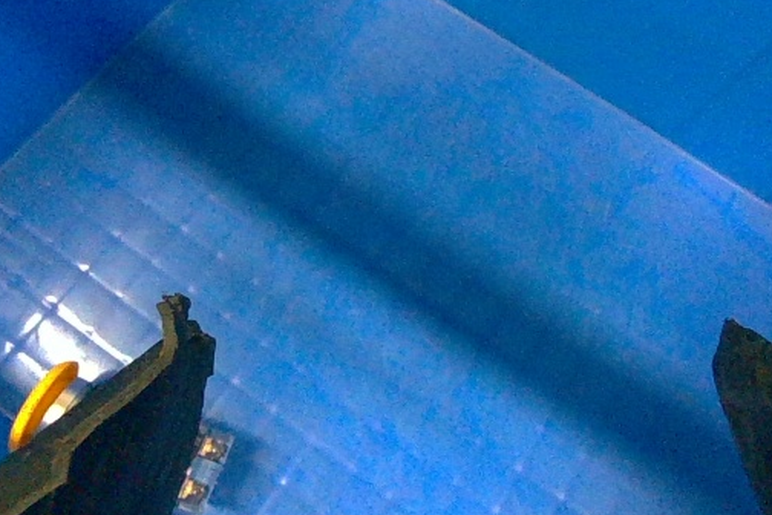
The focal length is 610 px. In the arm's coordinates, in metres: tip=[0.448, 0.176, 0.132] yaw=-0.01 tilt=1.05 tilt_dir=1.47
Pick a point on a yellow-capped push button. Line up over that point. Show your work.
Yellow-capped push button: pixel (48, 399)
Spot straight below the gripper: (354, 473)
Gap right in the image ~ -0.118 m
Gap up in the image ~ 0.017 m
Image right, in the arm's axes = (cos(yaw), sin(yaw)) = (cos(-0.01), sin(-0.01)) = (1.000, -0.010)
Image up, in the arm's axes = (-sin(yaw), cos(yaw)) = (0.010, 1.000)
Move = gap right * image right + gap up * image up = -0.118 * (1.000, -0.010) + 0.017 * (0.010, 1.000) = (-0.118, 0.018) m
Goal = tip + move = (0.448, 0.176) + (-0.118, 0.018) = (0.330, 0.194) m
Distance to move = sqrt((-0.118)**2 + 0.018**2) = 0.119 m
Lined up before the move (within 0.02 m)? 0.119 >= 0.02, so no
